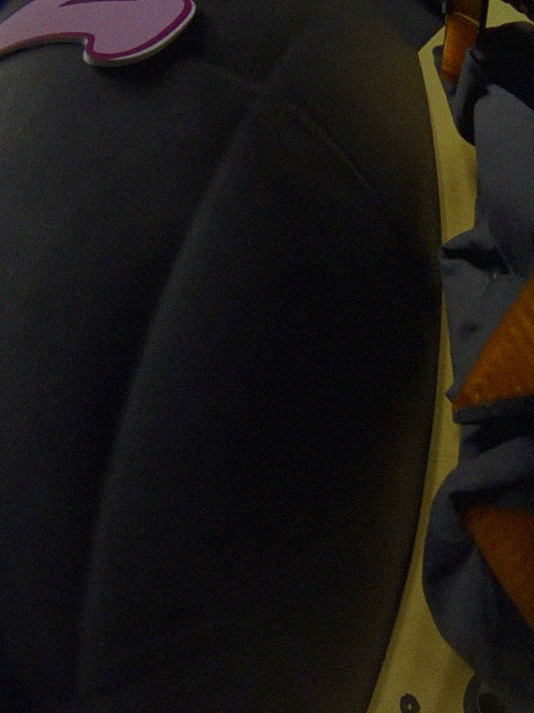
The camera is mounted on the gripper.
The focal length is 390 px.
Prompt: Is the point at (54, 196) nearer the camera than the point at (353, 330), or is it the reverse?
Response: the point at (54, 196)

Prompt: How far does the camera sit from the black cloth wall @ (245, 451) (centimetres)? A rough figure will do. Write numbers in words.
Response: fifteen centimetres

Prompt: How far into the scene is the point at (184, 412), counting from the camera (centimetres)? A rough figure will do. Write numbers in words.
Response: thirteen centimetres

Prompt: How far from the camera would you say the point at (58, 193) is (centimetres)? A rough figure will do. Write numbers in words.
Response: eleven centimetres

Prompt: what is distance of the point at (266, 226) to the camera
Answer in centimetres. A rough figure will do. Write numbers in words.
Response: seventeen centimetres

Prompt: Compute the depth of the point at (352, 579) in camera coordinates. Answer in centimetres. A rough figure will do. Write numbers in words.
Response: nineteen centimetres

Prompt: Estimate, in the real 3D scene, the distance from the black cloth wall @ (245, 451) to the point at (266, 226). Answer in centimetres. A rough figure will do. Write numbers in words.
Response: ten centimetres

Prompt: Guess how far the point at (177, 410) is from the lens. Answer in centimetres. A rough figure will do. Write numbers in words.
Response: thirteen centimetres

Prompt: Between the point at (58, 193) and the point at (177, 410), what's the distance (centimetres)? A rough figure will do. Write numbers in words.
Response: ten centimetres

